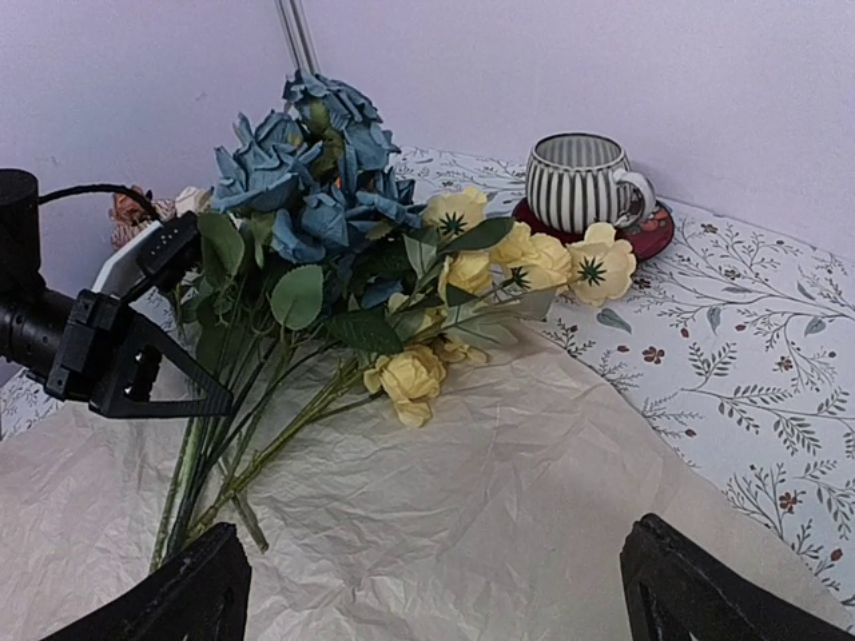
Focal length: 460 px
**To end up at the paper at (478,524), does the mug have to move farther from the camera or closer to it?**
closer

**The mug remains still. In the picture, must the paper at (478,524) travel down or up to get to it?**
up

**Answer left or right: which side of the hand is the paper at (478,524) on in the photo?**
right

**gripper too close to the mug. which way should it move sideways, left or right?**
left

